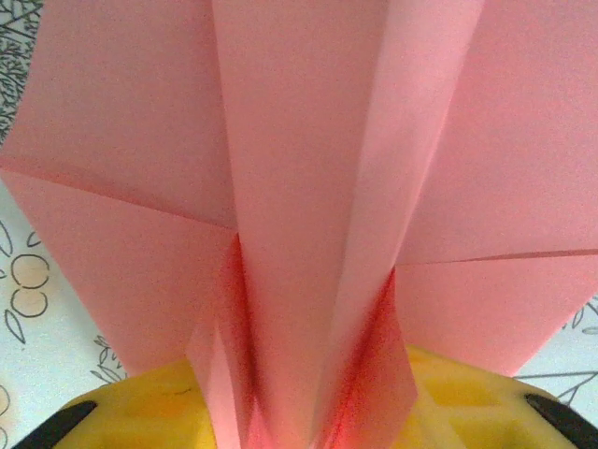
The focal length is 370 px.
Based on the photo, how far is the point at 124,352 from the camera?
8.6cm

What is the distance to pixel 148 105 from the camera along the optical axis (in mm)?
82

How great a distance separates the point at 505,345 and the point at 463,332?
11mm

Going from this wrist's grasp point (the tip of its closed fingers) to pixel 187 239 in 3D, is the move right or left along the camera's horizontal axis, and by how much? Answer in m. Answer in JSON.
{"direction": "left", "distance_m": 0.028}

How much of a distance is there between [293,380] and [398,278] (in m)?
0.03

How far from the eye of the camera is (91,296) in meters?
0.09

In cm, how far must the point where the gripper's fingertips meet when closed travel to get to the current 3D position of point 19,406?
7.7

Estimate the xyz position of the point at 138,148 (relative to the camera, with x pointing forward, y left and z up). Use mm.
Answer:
(83, 38, 18)

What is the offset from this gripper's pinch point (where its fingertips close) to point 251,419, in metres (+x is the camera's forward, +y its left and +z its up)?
(-0.001, 0.015, -0.015)

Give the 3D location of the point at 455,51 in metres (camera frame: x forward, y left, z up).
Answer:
(0.073, -0.031, 0.035)

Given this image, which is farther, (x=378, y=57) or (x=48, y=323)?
(x=48, y=323)

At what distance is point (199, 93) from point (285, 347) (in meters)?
0.06

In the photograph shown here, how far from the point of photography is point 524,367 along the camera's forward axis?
0.312 feet

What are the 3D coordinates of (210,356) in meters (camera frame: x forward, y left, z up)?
(0.075, 0.019, -0.027)

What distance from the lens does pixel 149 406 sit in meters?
0.06

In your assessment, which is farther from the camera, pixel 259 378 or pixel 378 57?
pixel 259 378

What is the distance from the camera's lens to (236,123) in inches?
2.93

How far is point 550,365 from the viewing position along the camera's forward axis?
0.10m

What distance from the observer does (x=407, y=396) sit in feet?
0.21

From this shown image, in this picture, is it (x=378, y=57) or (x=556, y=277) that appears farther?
(x=556, y=277)

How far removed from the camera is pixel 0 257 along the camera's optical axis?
9.0cm

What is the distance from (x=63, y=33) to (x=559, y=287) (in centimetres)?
12.8

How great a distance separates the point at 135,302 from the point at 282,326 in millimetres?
35
